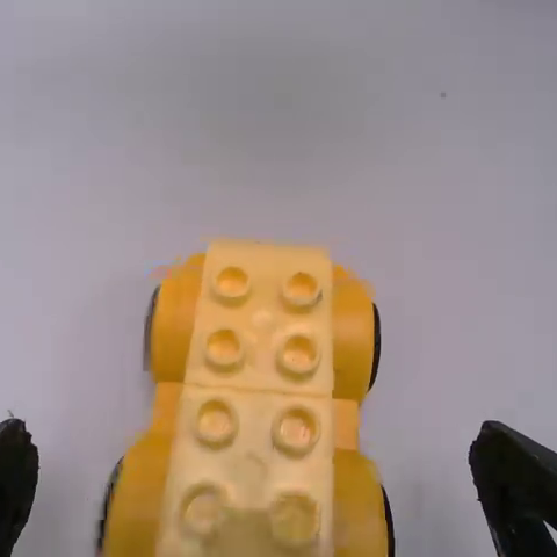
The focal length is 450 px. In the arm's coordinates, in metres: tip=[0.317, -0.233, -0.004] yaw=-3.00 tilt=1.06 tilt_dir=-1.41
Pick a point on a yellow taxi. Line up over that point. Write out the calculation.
Yellow taxi: at (260, 349)
Spot straight below the gripper: (248, 447)
Gap right in the picture ≈ 0.003 m
Gap up in the picture ≈ 0.019 m
Picture right, in the arm's axes = (cos(yaw), sin(yaw)) = (cos(-3.00), sin(-3.00)) = (-0.990, -0.141)
Picture up, in the arm's axes = (-sin(yaw), cos(yaw)) = (0.141, -0.990)
Move = gap right × picture right + gap up × picture up = 0.003 × (-0.990, -0.141) + 0.019 × (0.141, -0.990) = (0.000, -0.019) m
Goal = tip + move = (0.317, -0.233) + (0.000, -0.019) = (0.317, -0.252) m
Distance to move = √(0.000² + (-0.019)²) = 0.019 m
Lined up already (within 0.02 m)? 0.019 < 0.02, so yes
